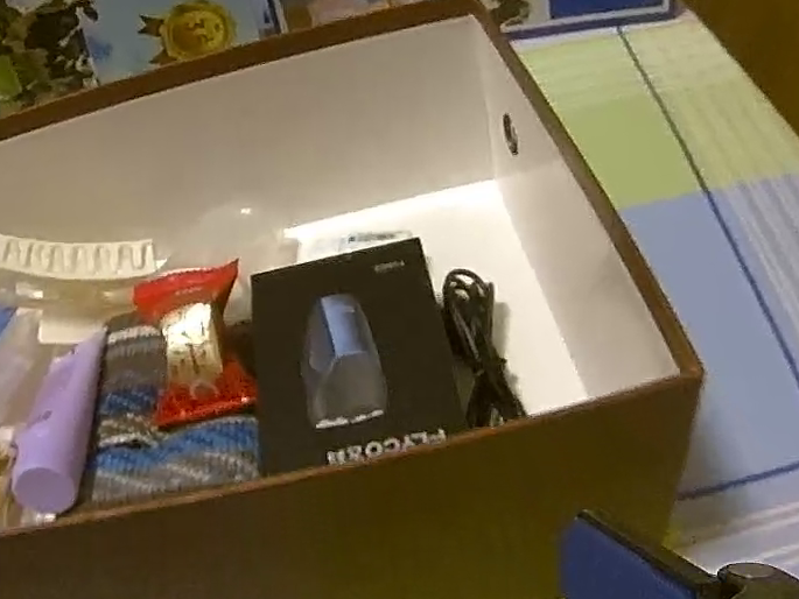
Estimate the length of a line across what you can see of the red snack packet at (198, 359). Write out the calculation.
Real span ≈ 6.7 cm
Edge pixels: (183, 270), (209, 417)
Apparent span = √((209 − 183)² + (417 − 270)²) = 149 px
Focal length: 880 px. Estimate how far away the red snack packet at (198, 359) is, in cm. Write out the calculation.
Distance = focal length × real span / apparent span = 880 × 6.7 / 149 = 39.6 cm
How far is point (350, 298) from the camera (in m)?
0.368
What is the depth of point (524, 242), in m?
0.424
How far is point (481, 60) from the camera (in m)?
0.408
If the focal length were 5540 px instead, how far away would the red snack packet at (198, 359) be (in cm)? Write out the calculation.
Distance = focal length × real span / apparent span = 5540 × 6.7 / 149 = 249.1 cm
